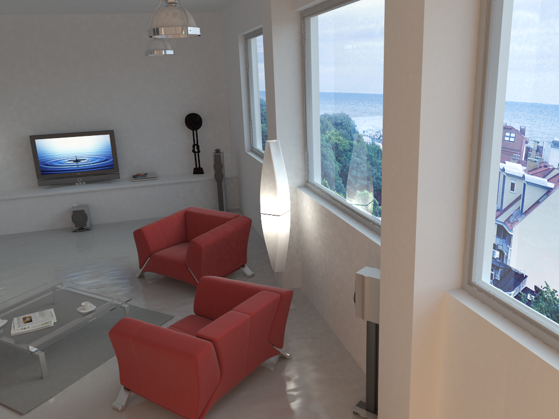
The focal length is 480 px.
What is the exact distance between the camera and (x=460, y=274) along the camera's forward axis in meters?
2.72

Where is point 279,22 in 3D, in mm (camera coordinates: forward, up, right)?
(4830, 1871, -3)

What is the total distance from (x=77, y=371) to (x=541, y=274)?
3718 mm

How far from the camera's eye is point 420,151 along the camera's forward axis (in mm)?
2454

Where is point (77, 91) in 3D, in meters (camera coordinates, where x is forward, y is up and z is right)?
(8.40, 2.05, -3.50)

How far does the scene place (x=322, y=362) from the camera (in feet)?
13.7

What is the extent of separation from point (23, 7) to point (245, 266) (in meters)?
5.14

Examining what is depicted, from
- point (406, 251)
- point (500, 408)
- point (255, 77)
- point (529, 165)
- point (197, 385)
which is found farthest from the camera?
point (255, 77)

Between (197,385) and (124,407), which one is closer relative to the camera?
(197,385)

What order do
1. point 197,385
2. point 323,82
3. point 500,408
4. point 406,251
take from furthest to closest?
point 323,82, point 197,385, point 406,251, point 500,408

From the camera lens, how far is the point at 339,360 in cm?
419

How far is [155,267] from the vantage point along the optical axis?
5.78 m

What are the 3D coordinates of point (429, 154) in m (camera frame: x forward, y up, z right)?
(2.47, 0.28, 0.77)

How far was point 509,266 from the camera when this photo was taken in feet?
7.83

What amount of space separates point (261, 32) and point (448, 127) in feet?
15.1

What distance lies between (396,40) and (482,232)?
3.63 feet

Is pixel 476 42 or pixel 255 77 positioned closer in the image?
pixel 476 42

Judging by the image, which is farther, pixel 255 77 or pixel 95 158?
pixel 95 158

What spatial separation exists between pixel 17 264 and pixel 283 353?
4.49 meters

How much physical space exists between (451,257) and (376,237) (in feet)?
3.24

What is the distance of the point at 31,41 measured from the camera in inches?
316

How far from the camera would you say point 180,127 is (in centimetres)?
902

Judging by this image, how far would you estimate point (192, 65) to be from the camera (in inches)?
346
